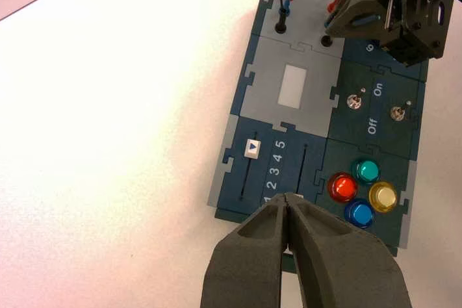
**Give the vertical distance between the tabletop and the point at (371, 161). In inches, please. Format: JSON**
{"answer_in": 3.7}

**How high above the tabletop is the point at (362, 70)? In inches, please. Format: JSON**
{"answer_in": 3.4}

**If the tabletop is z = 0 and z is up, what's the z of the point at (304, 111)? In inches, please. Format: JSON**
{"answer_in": 3.4}

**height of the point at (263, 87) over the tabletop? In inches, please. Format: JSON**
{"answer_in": 3.5}

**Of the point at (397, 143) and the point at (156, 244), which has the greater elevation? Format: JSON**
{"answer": "point at (397, 143)"}

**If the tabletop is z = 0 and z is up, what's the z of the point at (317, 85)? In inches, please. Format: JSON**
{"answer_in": 3.4}

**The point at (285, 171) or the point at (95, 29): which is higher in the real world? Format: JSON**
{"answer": "point at (285, 171)"}

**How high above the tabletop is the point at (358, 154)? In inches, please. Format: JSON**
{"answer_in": 3.4}

